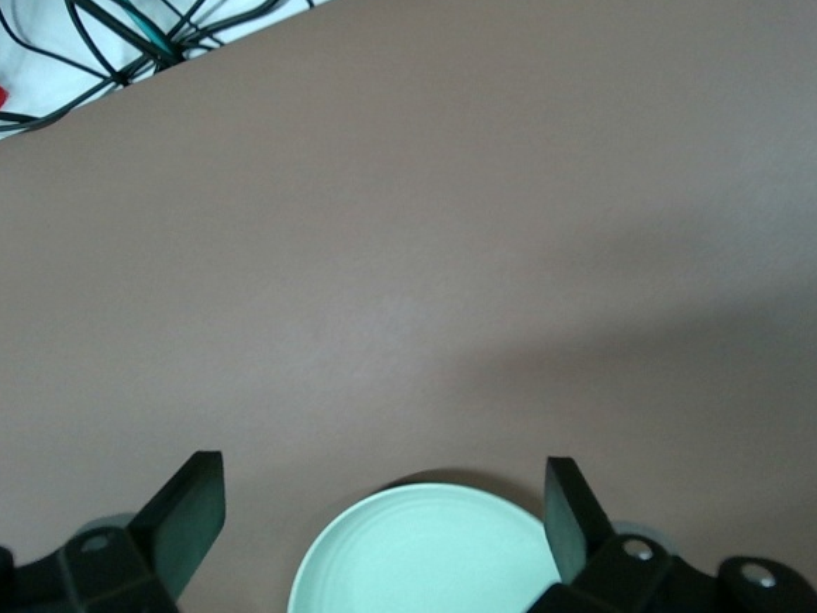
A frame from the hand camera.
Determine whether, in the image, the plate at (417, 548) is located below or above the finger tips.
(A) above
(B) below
B
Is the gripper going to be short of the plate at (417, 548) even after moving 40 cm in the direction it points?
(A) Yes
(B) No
B
